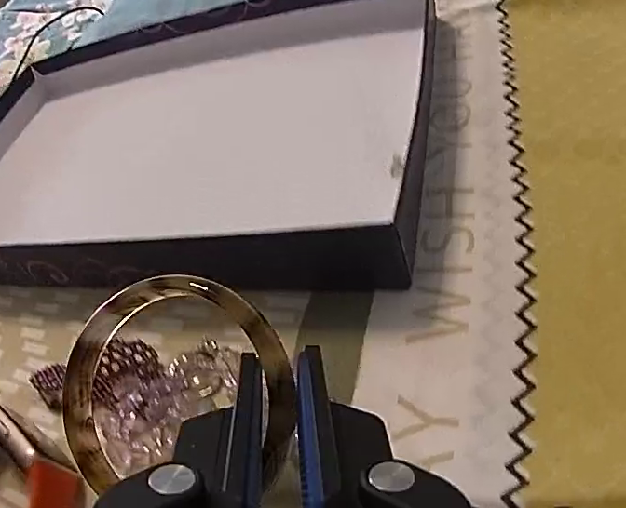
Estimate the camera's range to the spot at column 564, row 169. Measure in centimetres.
The depth is 19.6 cm.

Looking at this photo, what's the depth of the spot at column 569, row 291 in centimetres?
It's roughly 16.4 cm from the lens.

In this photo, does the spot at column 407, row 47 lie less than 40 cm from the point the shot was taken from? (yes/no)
yes

